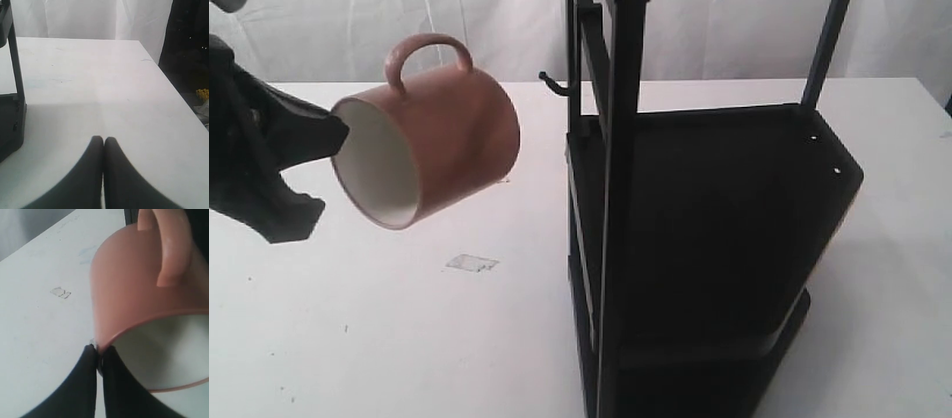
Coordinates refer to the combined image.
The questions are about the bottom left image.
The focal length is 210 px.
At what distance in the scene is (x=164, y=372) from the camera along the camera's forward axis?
14.9cm

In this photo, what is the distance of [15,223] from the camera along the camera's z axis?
0.633 metres

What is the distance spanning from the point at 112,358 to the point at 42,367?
340mm

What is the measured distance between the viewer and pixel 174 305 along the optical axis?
9.1 cm

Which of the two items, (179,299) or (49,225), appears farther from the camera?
(49,225)

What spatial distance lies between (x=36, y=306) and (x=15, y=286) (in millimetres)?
97

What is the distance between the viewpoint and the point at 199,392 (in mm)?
341

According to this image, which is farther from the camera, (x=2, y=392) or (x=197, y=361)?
(x=2, y=392)

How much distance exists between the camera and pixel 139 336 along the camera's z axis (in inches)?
6.02

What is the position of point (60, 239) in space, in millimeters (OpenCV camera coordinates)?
(-123, -208, 594)

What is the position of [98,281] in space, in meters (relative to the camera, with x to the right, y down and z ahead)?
(-0.004, -0.019, 0.128)

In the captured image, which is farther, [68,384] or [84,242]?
[84,242]

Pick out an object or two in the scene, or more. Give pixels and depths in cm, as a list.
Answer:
- white table [14, 339]: 45.0 cm
- mug [132, 287]: 10.5 cm
- scuff [61, 293]: 49.4 cm

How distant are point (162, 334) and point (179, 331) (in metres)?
0.011

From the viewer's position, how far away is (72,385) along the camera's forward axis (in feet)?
0.256

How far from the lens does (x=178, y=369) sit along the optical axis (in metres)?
0.148

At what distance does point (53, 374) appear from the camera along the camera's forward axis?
0.397 metres
